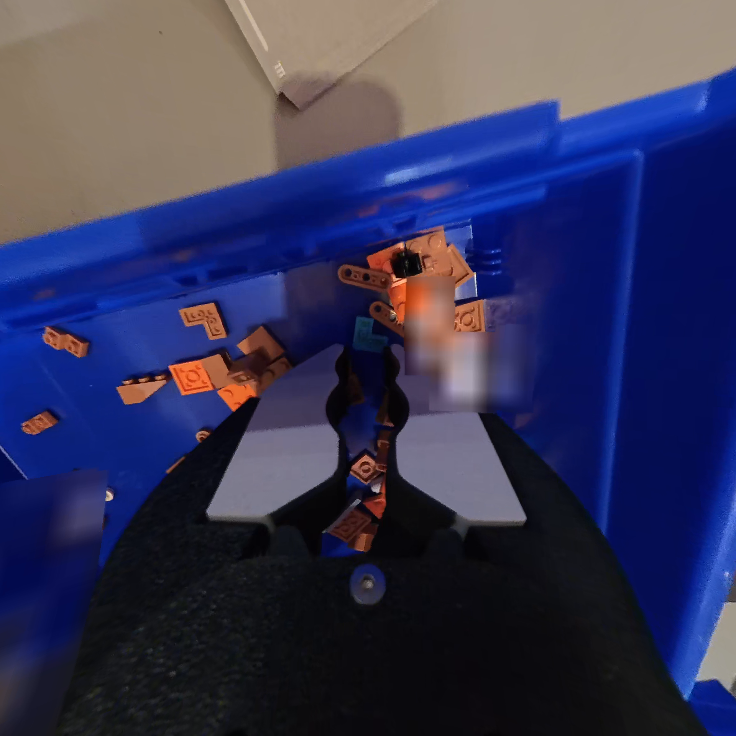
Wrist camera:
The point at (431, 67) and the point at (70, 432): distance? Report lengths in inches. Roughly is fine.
9
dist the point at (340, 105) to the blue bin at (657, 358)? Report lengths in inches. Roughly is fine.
5
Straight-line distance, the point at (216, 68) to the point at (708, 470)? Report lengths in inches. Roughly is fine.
7
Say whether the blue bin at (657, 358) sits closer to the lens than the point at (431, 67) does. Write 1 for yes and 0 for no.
1
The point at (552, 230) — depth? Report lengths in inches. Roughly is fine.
3
